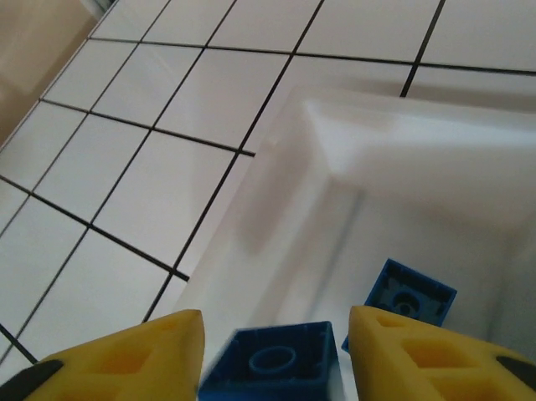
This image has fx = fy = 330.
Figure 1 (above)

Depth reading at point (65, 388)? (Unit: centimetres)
Close to 5.7 cm.

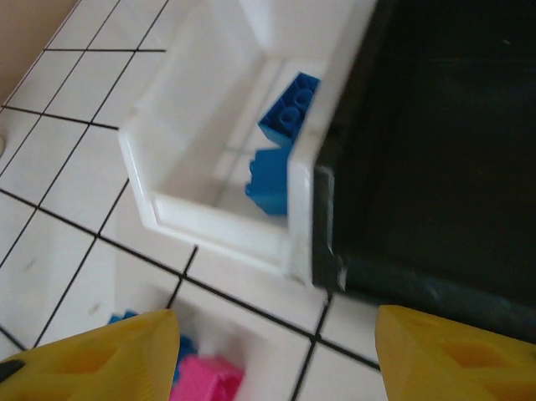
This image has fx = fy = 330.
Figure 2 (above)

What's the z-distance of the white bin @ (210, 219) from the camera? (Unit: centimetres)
Close to 18.3 cm.

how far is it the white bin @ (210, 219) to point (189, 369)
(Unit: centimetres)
It comes to 7.8 cm.

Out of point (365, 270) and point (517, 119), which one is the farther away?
Looks like point (517, 119).

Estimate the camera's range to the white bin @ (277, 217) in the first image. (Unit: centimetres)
It's roughly 15.3 cm from the lens.

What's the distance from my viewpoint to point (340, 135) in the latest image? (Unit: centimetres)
I'd say 13.1 cm.

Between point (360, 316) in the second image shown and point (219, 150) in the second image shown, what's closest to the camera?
point (360, 316) in the second image shown

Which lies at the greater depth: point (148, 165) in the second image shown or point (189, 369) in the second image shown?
It would be point (148, 165) in the second image shown.

